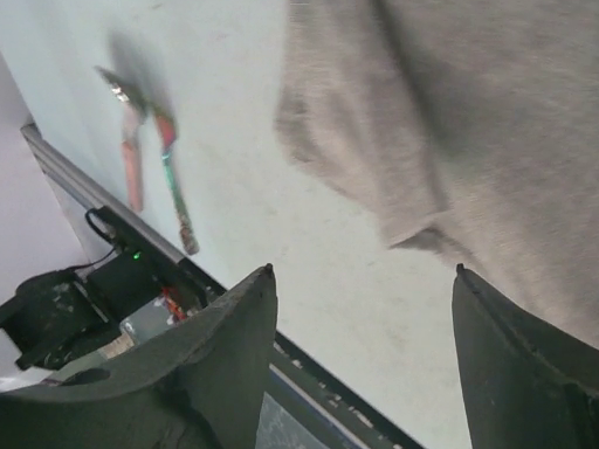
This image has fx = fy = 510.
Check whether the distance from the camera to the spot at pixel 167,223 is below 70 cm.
yes
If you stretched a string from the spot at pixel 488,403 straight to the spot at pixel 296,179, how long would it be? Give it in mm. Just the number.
201
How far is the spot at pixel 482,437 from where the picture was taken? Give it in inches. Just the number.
4.1
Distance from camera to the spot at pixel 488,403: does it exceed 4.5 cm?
yes
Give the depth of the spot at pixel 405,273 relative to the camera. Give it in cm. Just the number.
25.7
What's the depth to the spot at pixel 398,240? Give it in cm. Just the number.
24.2
